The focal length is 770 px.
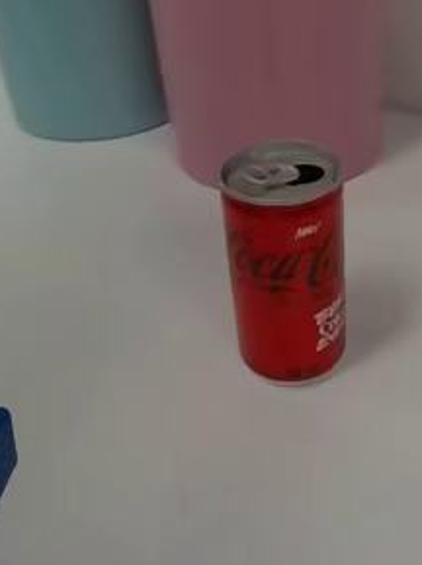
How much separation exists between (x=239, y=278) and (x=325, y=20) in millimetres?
189

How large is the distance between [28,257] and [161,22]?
0.536 feet

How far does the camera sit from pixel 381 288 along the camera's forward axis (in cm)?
41.1

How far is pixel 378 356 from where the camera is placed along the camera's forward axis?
0.37 meters

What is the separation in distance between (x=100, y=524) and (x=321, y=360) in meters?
0.12

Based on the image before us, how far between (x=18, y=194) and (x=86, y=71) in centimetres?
10.2

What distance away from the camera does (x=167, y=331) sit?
0.40 m

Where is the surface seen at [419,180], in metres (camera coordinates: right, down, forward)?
(0.137, -0.067, 0.493)

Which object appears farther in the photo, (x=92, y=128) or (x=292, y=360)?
(x=92, y=128)

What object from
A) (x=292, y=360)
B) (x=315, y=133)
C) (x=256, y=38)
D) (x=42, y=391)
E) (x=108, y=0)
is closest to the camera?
(x=292, y=360)

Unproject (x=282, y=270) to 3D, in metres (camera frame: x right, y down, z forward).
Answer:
(0.030, -0.005, 0.319)

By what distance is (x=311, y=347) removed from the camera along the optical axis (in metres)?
0.35

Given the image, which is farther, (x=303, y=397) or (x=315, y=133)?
(x=315, y=133)

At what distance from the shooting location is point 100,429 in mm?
357

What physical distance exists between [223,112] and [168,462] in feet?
0.75

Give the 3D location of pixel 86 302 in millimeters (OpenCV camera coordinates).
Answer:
(-66, 10, 431)

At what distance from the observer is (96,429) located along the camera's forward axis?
35.7cm

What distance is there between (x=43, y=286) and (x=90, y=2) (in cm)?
20.6

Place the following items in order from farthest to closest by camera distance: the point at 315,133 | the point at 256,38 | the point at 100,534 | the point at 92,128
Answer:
1. the point at 92,128
2. the point at 315,133
3. the point at 256,38
4. the point at 100,534

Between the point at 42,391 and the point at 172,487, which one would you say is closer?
the point at 172,487

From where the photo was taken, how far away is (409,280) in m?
0.41

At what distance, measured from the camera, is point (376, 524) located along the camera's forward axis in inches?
11.81

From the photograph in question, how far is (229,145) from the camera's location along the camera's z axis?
48.5 centimetres
